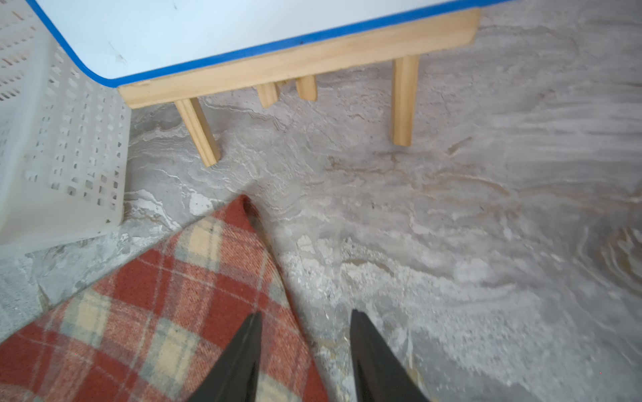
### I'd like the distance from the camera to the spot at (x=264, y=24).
127 mm

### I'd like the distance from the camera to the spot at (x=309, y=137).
216 mm

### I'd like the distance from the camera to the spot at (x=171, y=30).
137 mm

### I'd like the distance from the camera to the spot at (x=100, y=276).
226 mm

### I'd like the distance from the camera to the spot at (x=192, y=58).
142 mm

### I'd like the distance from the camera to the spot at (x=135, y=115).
273 mm

